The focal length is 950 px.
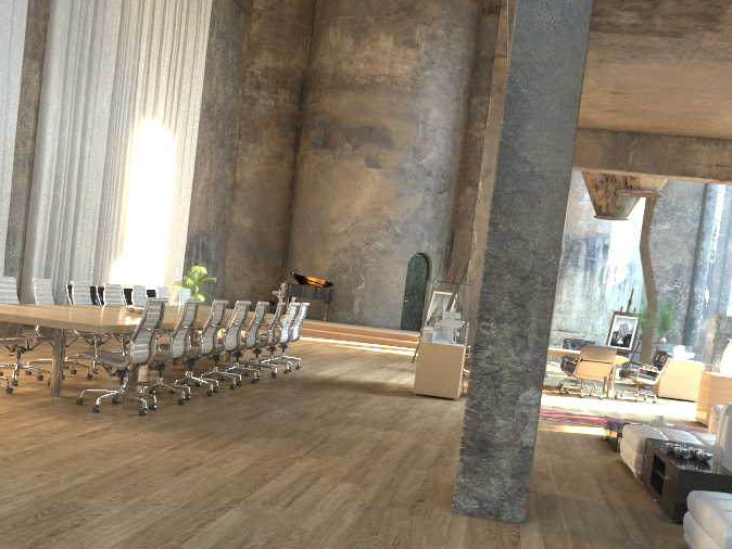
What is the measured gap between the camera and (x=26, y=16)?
15.7 metres

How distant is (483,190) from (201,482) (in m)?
15.3

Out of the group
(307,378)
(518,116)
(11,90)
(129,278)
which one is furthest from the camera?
(129,278)

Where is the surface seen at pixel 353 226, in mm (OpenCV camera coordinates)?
(-358, -1349, 27355)

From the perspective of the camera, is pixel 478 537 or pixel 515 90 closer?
pixel 478 537

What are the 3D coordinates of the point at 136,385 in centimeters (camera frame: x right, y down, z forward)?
(-247, 120, 1017)

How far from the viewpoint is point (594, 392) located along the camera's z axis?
1689cm

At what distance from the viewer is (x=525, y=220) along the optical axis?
575 cm

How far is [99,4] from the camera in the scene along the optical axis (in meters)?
18.1

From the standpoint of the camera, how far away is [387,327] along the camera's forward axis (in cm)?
2731

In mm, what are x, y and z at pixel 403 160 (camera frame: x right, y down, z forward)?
(1055, -3205, 27387)

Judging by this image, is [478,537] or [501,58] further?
[501,58]

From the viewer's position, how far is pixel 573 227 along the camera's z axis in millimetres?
26458

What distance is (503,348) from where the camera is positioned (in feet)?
18.8

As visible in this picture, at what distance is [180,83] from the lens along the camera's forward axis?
22.7 m

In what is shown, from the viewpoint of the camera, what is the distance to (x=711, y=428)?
1032 cm

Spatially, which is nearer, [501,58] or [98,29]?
[98,29]

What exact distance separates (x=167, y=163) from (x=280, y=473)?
1691cm

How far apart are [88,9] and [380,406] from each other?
34.9ft

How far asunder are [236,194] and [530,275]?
23.1 m

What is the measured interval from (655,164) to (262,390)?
244 inches

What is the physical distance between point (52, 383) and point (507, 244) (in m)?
4.87

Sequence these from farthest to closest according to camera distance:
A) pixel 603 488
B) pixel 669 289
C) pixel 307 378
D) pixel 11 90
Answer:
pixel 669 289 → pixel 11 90 → pixel 307 378 → pixel 603 488
